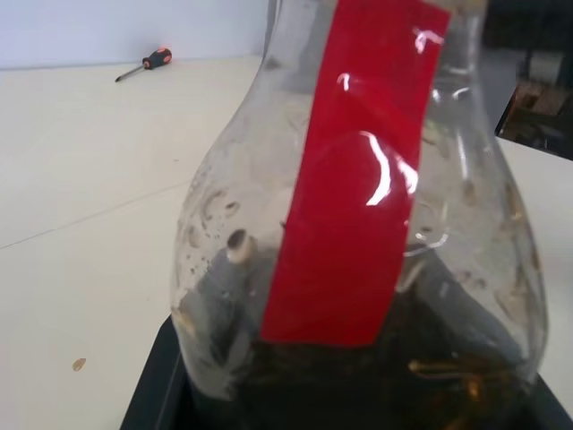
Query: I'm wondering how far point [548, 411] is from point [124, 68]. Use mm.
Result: Best guess: 659 mm.
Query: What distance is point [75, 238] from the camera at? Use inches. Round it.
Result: The camera is 10 in from point [75, 238].
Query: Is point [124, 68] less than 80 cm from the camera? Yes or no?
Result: Yes.
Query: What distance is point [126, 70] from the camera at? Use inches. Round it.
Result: I'd say 22 in.
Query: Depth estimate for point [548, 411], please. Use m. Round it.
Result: Roughly 0.07 m from the viewpoint.
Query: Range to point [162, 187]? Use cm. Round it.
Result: 31 cm or so.
